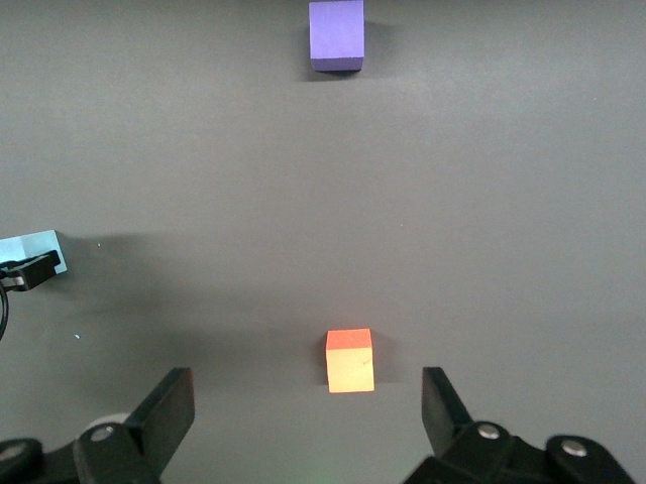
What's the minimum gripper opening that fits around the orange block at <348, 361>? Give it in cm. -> 6.1 centimetres
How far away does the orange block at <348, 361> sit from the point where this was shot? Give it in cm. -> 51.4 centimetres
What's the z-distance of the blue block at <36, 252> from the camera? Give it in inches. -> 20.5 inches
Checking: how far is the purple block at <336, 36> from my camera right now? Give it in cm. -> 44.3 centimetres
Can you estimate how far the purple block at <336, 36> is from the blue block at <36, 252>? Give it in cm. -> 47.8 centimetres
